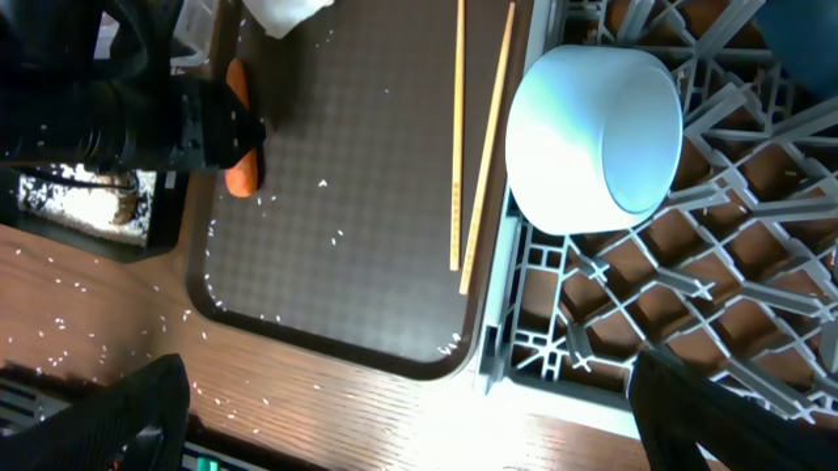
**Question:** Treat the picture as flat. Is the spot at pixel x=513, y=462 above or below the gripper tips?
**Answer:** below

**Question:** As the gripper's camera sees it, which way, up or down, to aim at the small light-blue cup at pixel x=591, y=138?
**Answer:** up

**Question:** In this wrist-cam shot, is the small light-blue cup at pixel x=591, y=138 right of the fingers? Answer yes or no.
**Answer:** yes

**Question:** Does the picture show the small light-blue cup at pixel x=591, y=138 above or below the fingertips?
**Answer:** above

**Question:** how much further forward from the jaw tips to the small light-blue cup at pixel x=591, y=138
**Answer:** 14.3 cm

